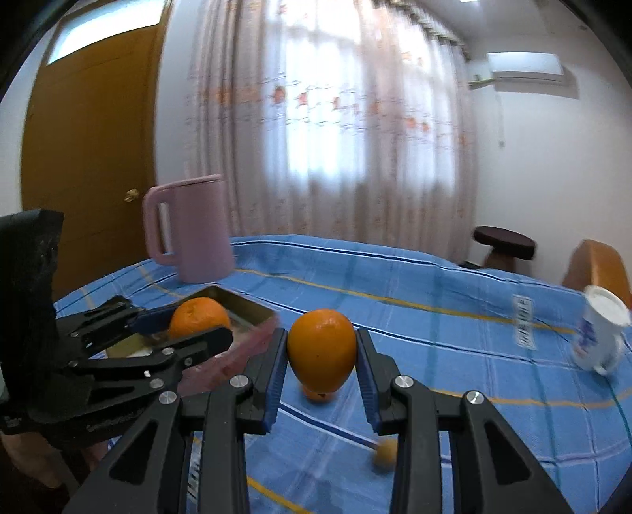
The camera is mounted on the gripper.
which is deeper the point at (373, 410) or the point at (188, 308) the point at (188, 308)
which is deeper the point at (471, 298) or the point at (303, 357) the point at (471, 298)
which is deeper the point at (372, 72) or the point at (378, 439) the point at (372, 72)
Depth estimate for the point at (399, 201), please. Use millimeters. 1509 mm
